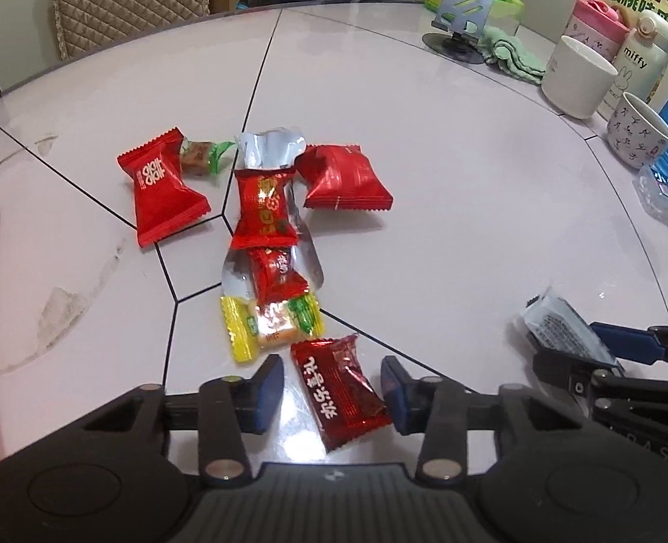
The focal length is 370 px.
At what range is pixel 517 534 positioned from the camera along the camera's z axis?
40 mm

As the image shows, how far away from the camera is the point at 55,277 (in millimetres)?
182

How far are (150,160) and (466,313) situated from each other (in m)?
0.208

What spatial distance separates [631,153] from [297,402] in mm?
446

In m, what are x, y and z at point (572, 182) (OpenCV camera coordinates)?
(0.227, -0.085, 0.293)

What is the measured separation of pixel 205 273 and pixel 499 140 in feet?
0.913

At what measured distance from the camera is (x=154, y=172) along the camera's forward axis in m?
0.194

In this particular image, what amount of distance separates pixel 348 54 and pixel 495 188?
0.224 meters

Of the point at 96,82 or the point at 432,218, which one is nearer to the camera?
the point at 432,218

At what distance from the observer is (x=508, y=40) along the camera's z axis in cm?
37.3

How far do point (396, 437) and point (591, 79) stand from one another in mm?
431

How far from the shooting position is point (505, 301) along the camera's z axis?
0.213m

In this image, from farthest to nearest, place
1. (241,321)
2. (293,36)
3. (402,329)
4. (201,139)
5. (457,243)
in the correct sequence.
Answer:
(293,36), (201,139), (457,243), (402,329), (241,321)

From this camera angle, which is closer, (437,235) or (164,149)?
(164,149)

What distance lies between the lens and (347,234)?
8.84 inches

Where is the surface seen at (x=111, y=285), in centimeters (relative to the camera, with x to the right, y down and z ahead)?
(-12.8, 0.8, 18.6)

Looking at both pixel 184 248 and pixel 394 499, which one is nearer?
pixel 394 499

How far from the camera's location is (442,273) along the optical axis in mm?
218

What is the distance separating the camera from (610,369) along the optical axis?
13.3 centimetres

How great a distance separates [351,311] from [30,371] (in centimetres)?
18.9

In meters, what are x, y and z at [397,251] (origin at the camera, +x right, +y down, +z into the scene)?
(0.038, -0.012, 0.222)

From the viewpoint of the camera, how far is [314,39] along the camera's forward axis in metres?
0.372

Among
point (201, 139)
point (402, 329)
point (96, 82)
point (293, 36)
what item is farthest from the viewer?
point (293, 36)
